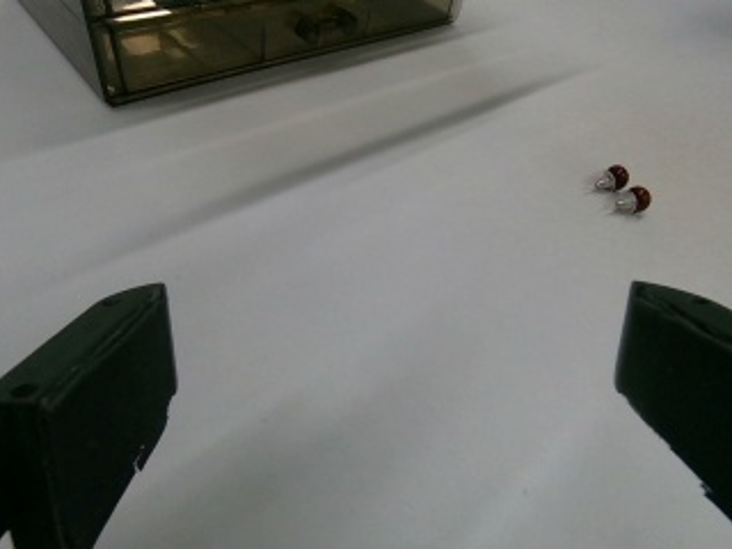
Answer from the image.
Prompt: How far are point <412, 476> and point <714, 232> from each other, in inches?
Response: 7 in

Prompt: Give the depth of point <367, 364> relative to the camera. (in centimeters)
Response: 15 cm

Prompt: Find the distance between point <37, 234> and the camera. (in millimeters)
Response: 164 mm

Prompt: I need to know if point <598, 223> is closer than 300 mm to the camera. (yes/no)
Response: yes

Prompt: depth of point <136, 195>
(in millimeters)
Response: 183 mm

